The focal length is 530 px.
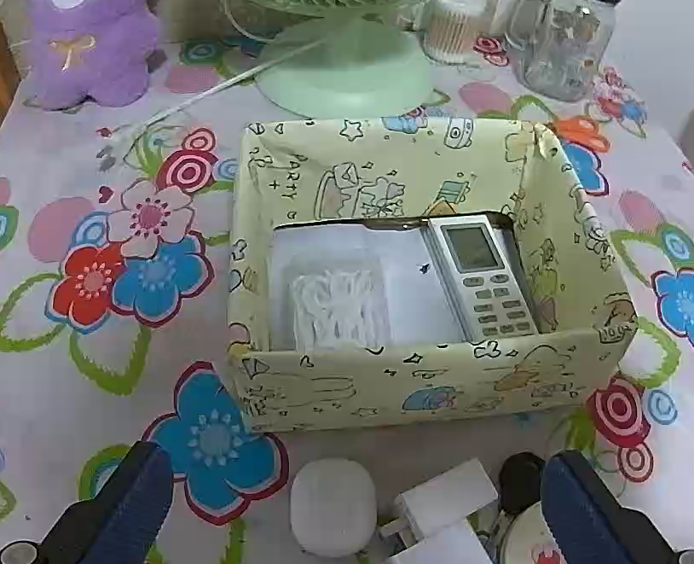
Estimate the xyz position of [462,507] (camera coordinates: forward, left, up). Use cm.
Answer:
(24.1, -5.8, -11.2)

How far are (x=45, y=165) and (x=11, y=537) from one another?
0.312m

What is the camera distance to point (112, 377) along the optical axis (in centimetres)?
30.2

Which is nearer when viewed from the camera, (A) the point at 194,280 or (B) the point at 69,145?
(A) the point at 194,280

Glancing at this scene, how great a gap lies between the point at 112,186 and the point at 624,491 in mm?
439

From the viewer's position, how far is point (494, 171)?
1.100 feet

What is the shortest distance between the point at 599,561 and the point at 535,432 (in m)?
0.239

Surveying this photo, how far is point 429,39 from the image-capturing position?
521 millimetres

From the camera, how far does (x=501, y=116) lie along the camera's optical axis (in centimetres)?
48.0

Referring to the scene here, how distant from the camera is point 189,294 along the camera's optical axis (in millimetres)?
341

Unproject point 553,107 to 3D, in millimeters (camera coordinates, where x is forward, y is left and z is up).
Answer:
(501, -216, 185)

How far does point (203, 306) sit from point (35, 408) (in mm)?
132

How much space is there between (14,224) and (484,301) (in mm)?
365

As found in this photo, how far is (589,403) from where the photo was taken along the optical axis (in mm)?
315

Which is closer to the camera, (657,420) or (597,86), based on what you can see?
(657,420)

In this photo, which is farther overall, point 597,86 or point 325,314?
point 597,86

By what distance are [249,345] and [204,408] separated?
0.101 metres

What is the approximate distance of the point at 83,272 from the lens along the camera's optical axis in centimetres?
34.5

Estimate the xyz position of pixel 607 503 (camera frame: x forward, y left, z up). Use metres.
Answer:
(0.085, -0.050, -0.042)

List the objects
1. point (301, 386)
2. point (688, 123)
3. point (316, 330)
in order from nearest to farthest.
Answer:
point (301, 386) < point (316, 330) < point (688, 123)

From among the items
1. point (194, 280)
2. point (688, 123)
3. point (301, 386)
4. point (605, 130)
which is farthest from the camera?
point (688, 123)

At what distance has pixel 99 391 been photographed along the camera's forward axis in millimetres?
296

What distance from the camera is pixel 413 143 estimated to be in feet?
1.027
